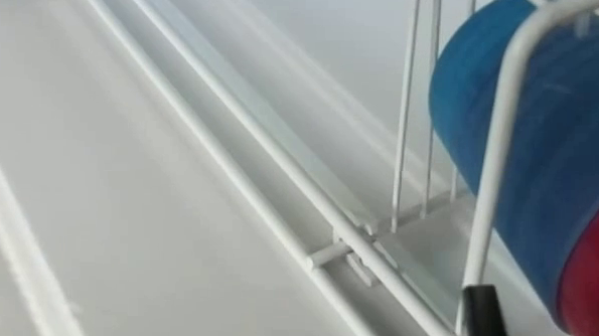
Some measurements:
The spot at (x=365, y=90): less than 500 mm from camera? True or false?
True
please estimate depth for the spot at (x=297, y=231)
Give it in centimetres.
I'd say 28.4 cm.
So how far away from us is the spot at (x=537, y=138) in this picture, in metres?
The depth is 0.179 m.
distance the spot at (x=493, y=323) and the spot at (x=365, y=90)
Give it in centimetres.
Approximately 22.3 cm.
